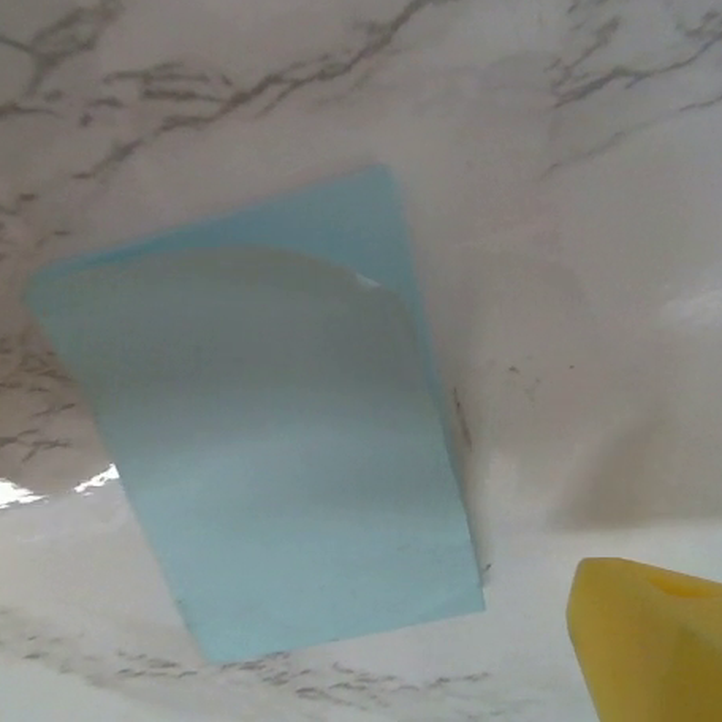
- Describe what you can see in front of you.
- A light blue piece of paper, apparently folded over, lies on a glossy white surface with grey-brown marble veining. Part of a yellow gripper finger shows at the lower right, and light reflects off the surface at the left.
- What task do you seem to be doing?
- Possibly folding or handling a piece of light blue paper, though the photo alone doesn't make it certain.
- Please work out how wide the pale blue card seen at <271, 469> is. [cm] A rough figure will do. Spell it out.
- Five centimetres
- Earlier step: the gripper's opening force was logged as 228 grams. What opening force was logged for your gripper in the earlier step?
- 228 grams
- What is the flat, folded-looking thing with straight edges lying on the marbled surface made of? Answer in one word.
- Paper
